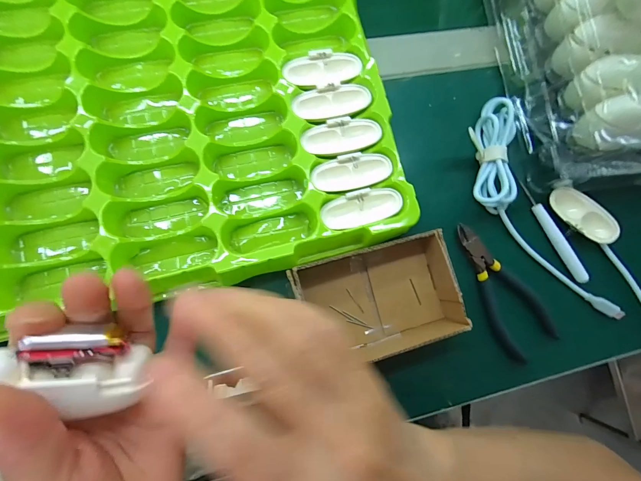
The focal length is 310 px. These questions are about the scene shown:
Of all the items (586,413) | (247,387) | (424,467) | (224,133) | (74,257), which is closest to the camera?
(247,387)

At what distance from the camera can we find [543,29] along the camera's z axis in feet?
0.885

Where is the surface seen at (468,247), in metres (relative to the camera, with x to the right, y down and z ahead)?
(0.130, 0.007, 0.272)

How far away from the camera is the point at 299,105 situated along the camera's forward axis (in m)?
0.257

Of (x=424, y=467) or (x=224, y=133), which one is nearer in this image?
(x=424, y=467)

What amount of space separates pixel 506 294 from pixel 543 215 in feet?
0.279

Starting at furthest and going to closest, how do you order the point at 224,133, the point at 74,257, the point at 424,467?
the point at 224,133 > the point at 74,257 > the point at 424,467

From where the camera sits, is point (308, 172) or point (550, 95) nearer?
point (308, 172)

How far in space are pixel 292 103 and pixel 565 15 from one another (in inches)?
9.14

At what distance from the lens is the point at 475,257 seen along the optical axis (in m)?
0.272

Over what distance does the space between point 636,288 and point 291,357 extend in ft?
1.149

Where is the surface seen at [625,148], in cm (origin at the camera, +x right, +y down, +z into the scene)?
(23.1, -7.0, 23.4)

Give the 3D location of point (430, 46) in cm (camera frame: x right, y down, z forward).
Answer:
(11.9, -20.9, 33.3)

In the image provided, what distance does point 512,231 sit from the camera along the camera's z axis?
0.923 ft

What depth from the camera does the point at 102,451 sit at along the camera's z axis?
0.138 m

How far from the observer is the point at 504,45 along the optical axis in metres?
0.299

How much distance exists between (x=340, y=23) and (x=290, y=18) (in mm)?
52

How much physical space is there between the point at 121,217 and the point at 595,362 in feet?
1.417

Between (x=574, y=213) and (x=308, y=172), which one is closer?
(x=308, y=172)

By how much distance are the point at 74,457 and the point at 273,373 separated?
0.091 meters

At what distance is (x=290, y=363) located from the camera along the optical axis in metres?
0.117

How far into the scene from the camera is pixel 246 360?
115mm

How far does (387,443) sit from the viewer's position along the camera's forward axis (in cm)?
13.3
